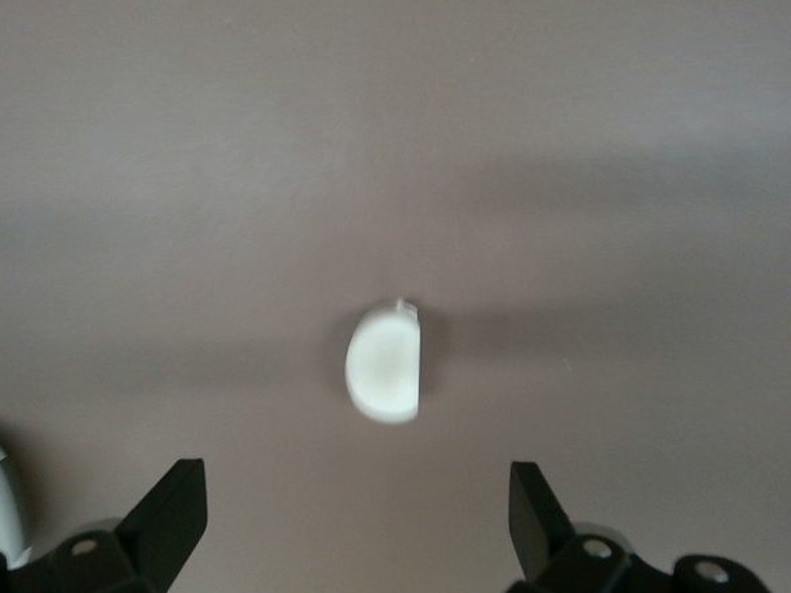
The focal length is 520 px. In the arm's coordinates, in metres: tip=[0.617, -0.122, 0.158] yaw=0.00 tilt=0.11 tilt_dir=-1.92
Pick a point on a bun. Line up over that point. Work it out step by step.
Bun: at (383, 365)
Where the gripper would land: (381, 357)
Offset right in the image ≈ 0.001 m
Offset up in the image ≈ -0.005 m
Image right, in the arm's axes = (cos(yaw), sin(yaw)) = (cos(0.00), sin(0.00)) = (1.000, 0.000)
Image up, in the arm's axes = (-sin(yaw), cos(yaw)) = (0.000, 1.000)
Move = offset right · image right + offset up · image up = 0.001 · (1.000, 0.000) + (-0.005) · (0.000, 1.000) = (0.001, -0.005) m
Goal = tip + move = (0.617, -0.122) + (0.001, -0.005) = (0.618, -0.127) m
Length of the move = √(0.001² + (-0.005)²) = 0.005 m
Lined up to begin with (within 0.02 m)? 0.005 < 0.02, so yes
